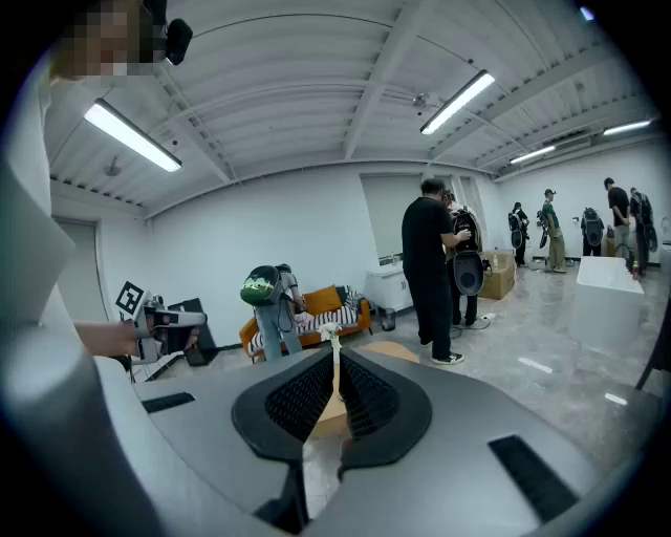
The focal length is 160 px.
Where along the depth axis is the point at (x=463, y=159), counting from the camera?
9.1 ft
camera to the point at (x=446, y=273) longer than camera to the point at (x=377, y=338)?
Nope
Has the point at (x=359, y=343) got more than 15 ft of space between it and the camera?
Nope
Tell me the distance between the camera and the point at (x=213, y=280).
7.1 ft
